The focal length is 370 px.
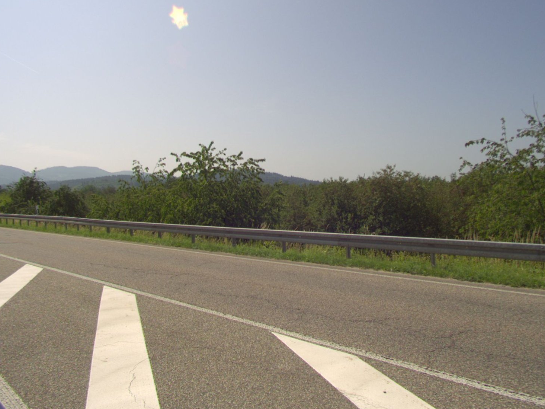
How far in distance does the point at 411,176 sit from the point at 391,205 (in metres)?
2.66

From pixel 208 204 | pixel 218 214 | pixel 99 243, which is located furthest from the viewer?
pixel 208 204

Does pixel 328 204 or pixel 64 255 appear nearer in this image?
pixel 64 255

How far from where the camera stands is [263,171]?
23160 mm

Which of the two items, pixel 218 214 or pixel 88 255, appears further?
pixel 218 214

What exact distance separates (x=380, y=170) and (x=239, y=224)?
39.8ft

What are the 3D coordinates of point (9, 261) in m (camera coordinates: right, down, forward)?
(-6.96, 1.45, 9.71)

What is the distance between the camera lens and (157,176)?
28.4 m

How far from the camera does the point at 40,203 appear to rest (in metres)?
41.1

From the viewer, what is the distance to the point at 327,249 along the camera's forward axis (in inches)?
448

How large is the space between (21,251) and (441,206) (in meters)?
24.7

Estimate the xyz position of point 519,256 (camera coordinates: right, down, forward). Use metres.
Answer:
(4.49, 0.92, 6.88)

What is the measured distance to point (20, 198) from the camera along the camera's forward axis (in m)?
46.2

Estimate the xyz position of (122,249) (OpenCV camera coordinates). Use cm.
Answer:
(-494, 144, 1213)

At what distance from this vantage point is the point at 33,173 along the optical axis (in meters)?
47.5

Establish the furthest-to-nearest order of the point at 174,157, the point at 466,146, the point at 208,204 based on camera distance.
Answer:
the point at 174,157, the point at 208,204, the point at 466,146

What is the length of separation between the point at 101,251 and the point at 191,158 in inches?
404

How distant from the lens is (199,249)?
39.1 feet

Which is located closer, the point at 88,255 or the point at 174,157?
the point at 88,255

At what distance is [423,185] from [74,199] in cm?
3590

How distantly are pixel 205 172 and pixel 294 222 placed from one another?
484 inches

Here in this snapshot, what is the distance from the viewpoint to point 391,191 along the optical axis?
87.1 feet

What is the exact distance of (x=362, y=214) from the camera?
27.8 meters
